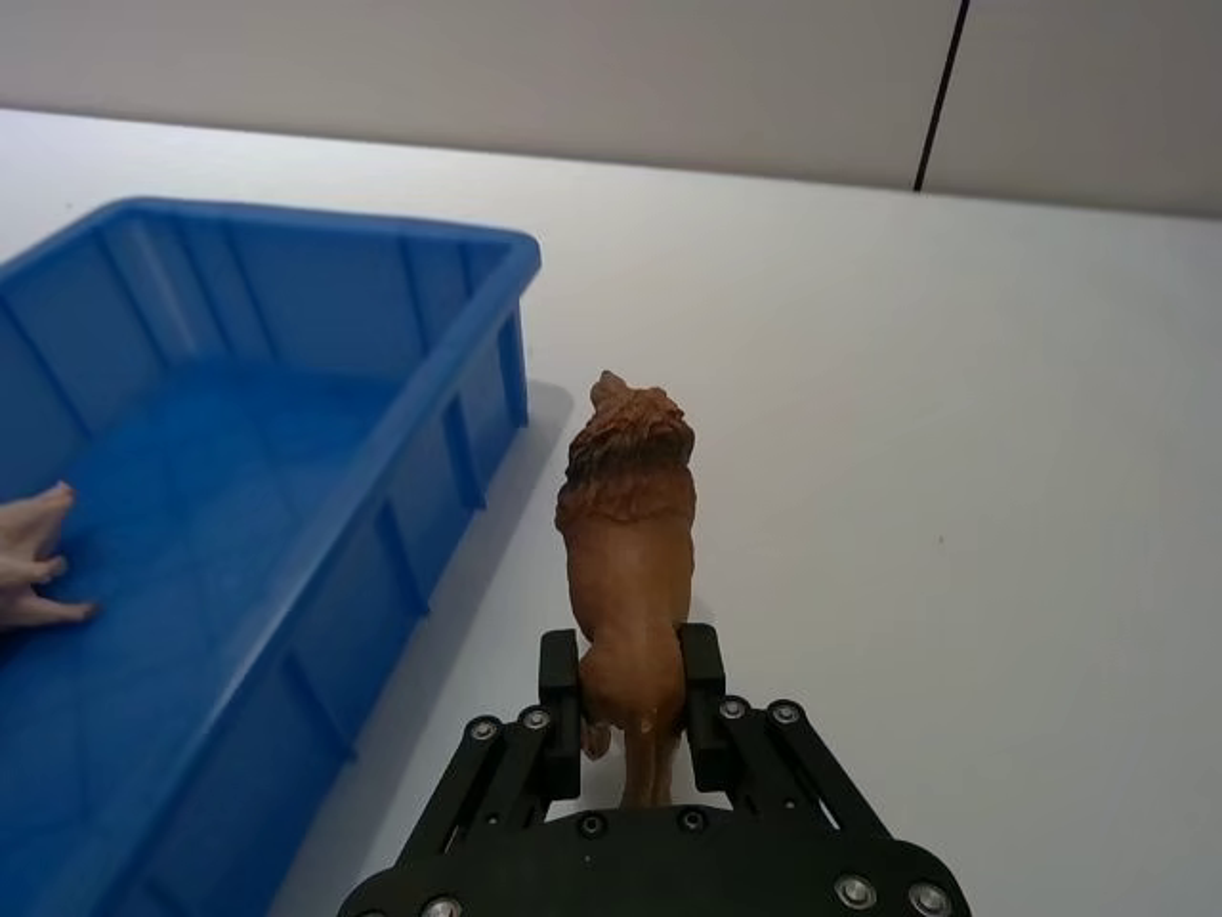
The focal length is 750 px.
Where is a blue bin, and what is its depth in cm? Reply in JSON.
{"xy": [342, 237], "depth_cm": 27.4}
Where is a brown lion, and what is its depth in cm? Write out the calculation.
Position in the image: (632, 514)
Opposite edges: (567, 588), (691, 592)
Size in pixels = √((691 - 567)² + (592 - 588)²) = 124 px
Actual size ≈ 2.8 cm
Distance from the camera = focal length · actual size / size in pixels = 750 · 2.8 / 124 = 16.9 cm
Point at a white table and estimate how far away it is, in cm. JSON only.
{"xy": [993, 381], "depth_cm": 31.2}
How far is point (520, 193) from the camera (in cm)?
44.0
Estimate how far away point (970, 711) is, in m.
0.210
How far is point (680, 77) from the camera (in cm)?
44.3
